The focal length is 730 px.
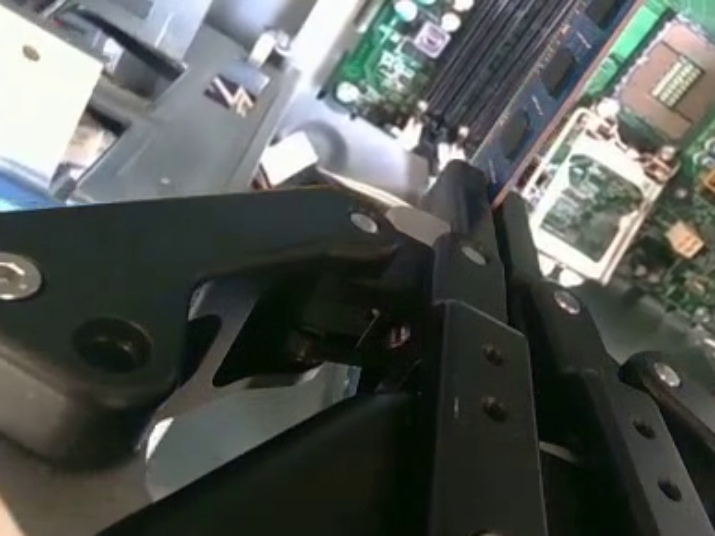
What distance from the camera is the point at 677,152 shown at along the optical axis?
302mm

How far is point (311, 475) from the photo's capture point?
0.243ft

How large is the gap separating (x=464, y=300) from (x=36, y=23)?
4.18 inches

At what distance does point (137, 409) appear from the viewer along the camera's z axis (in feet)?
0.229

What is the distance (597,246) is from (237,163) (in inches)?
6.87

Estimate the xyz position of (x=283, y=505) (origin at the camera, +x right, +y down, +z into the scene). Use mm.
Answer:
(-7, 22, 70)

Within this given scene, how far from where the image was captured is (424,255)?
11.9 cm

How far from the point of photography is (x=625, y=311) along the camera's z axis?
350mm

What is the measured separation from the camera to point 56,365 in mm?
68

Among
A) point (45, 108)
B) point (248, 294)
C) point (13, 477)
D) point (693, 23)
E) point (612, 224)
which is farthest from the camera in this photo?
point (612, 224)

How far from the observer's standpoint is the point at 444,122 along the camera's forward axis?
295 mm

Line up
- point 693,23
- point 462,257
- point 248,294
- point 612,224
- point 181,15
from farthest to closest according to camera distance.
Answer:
point 612,224
point 693,23
point 181,15
point 462,257
point 248,294

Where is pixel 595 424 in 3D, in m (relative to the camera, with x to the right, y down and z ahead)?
(0.029, 0.019, 0.087)

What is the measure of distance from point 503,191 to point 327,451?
8.4cm

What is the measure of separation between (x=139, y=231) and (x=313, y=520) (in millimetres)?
39

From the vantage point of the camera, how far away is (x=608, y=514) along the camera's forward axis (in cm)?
7.8

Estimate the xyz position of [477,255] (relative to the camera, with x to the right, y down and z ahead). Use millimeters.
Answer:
(20, -2, 120)

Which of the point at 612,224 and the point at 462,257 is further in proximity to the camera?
the point at 612,224

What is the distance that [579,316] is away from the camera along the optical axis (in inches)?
4.63

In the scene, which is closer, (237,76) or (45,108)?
(45,108)

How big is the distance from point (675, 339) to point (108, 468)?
336 mm

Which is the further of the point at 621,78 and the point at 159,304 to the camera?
the point at 621,78

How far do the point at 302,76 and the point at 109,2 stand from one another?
0.271 ft
